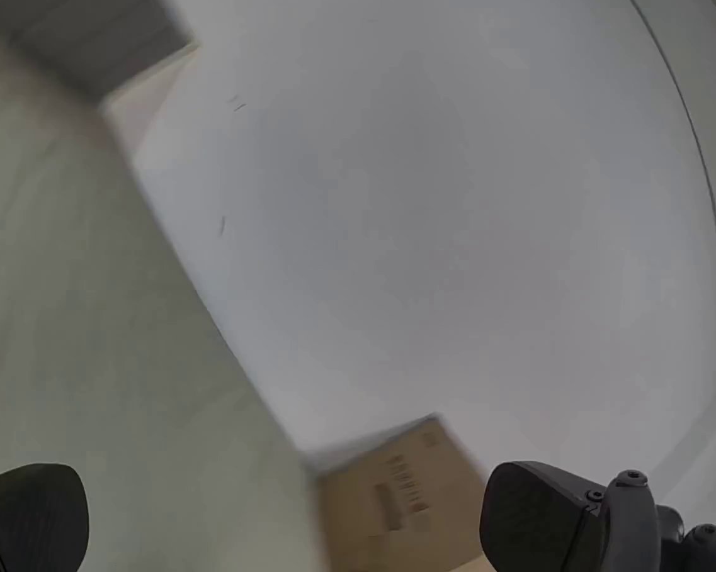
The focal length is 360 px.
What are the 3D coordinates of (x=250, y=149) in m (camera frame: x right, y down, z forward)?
(-0.320, -0.427, 1.016)

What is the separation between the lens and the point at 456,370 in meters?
1.237

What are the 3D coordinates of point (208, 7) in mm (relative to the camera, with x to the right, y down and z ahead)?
(-460, -977, 910)

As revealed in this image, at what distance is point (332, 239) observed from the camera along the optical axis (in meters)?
1.098

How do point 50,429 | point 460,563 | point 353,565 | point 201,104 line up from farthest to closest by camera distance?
point 201,104
point 353,565
point 460,563
point 50,429

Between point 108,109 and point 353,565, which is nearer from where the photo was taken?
point 353,565

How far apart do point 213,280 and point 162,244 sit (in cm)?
19.9

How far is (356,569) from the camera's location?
73.1 cm

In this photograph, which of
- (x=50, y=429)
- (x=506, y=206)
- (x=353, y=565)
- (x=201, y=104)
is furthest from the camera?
(x=506, y=206)

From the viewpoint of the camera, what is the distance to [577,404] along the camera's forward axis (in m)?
1.377

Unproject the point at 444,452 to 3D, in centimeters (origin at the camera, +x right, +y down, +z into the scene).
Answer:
(28.7, 50.9, 102.5)

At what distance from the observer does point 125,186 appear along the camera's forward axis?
0.829 meters

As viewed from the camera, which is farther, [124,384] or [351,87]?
[351,87]

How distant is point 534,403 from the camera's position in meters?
1.327

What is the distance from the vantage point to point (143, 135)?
3.079 feet

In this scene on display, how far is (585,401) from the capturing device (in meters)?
1.385

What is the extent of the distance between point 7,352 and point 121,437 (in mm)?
191

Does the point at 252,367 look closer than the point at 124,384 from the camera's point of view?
No

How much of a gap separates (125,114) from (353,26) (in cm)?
82.6

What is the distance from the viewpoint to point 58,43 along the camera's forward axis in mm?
495

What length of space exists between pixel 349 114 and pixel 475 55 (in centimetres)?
55.6

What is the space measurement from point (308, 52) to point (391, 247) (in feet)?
2.292

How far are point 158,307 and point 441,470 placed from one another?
894 millimetres
